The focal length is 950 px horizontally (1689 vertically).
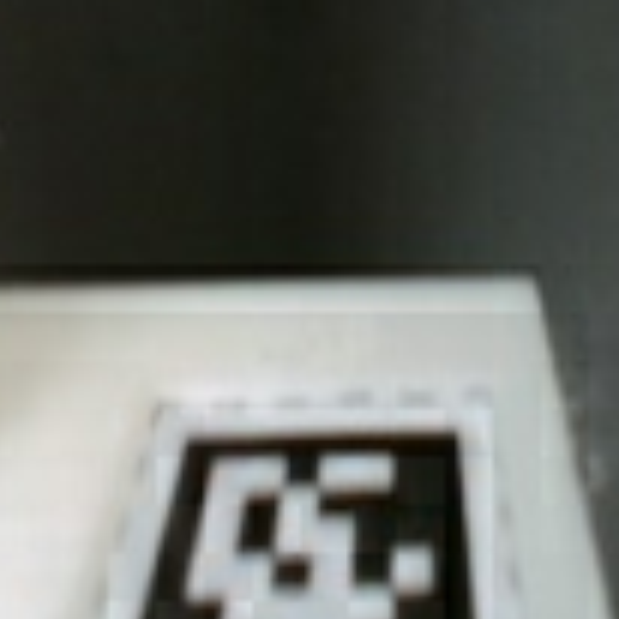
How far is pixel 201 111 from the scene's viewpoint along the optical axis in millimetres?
125

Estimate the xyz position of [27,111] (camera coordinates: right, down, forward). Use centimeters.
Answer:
(-3.7, -1.5, 12.8)

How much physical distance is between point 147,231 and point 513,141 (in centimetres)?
5.0

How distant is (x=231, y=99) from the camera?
0.408 ft

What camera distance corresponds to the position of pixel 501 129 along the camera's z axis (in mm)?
122

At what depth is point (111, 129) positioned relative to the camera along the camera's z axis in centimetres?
12.7

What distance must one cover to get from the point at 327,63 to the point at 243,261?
0.066 ft

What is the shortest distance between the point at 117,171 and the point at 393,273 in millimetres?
38

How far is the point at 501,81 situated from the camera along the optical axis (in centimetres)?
12.0

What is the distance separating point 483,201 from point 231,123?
0.034 m

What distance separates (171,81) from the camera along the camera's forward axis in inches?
4.90

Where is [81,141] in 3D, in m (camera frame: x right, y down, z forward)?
(-0.030, -0.013, 0.128)

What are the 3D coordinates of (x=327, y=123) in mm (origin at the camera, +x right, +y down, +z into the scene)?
(2, -14, 124)

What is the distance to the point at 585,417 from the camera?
0.433 feet

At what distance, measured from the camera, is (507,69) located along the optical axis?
0.392 ft

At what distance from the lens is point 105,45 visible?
12.4cm

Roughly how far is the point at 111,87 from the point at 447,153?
0.144ft
